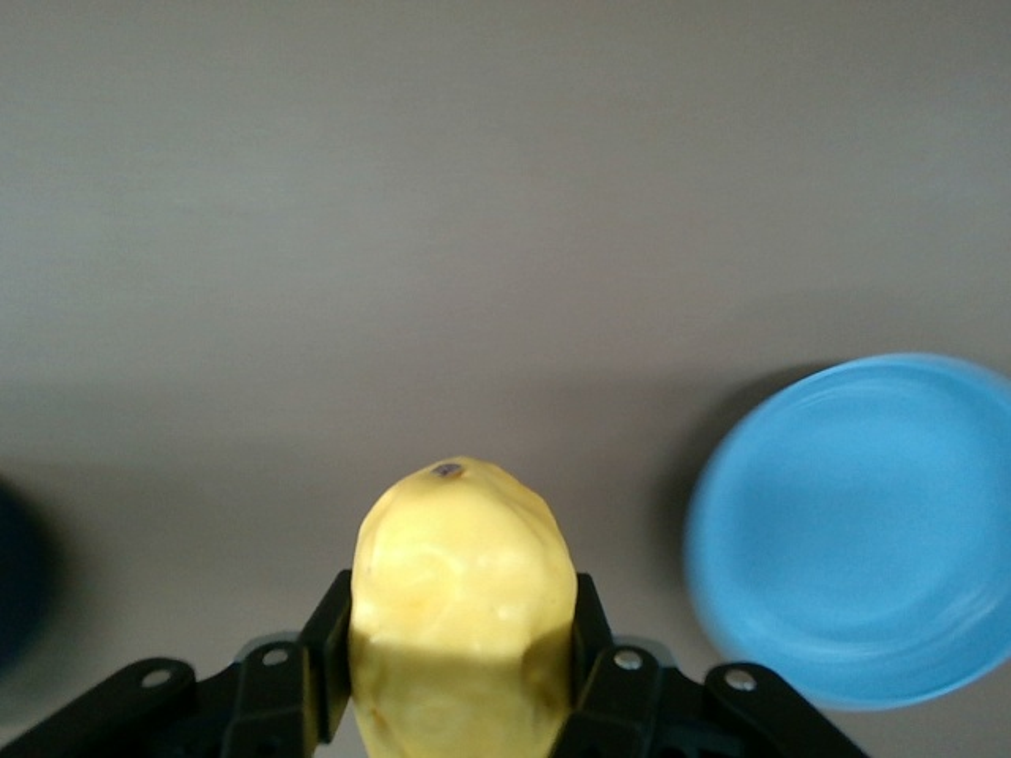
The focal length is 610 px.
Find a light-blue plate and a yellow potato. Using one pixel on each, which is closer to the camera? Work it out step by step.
Light-blue plate: at (847, 537), depth: about 34.3 cm
Yellow potato: at (462, 572), depth: about 13.0 cm
Comparison: 13.0 < 34.3
Closer to the camera: yellow potato
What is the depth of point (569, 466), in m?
0.352
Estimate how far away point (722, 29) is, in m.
0.313
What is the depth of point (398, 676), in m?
0.130
